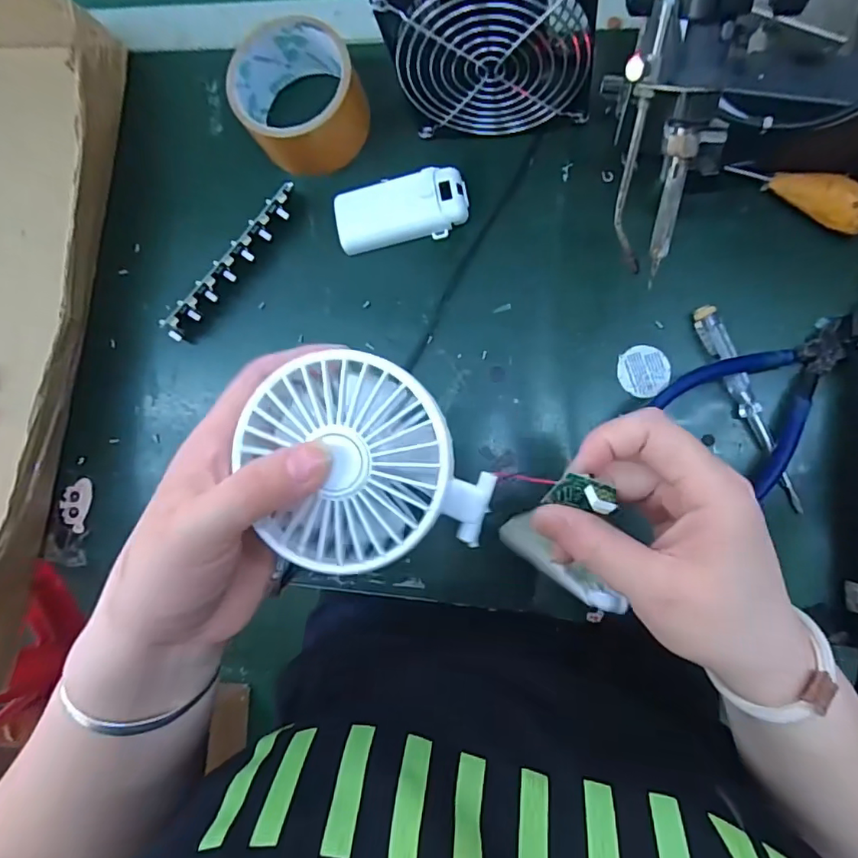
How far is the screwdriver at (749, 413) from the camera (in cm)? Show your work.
Opposite edges: (700, 306), (801, 514)
Physical size across the view ≈ 14.7 cm
Apparent size = √((801 - 700)² + (514 - 306)²) = 231 px
Focal length ≈ 520 px
Distance = focal length × physical size / apparent size = 520 × 14.7 / 231 = 33.1 cm
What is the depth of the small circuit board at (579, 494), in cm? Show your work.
Opposite edges: (546, 494), (618, 506)
Physical size across the view ≈ 3.2 cm
Apparent size = √((618 - 546)² + (506 - 494)²) = 73 px
Distance = focal length × physical size / apparent size = 520 × 3.2 / 73 = 22.8 cm
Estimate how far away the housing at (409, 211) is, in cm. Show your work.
Opposite edges: (335, 223), (468, 196)
Physical size across the view ≈ 9.7 cm
Apparent size = √((468 - 335)² + (223 - 196)²) = 136 px
Distance = focal length × physical size / apparent size = 520 × 9.7 / 136 = 37.1 cm
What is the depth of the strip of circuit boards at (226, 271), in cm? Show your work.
Opposite edges: (293, 189), (166, 333)
Physical size across the view ≈ 14.0 cm
Apparent size = √((293 - 166)² + (333 - 189)²) = 192 px
Distance = focal length × physical size / apparent size = 520 × 14.0 / 192 = 37.9 cm
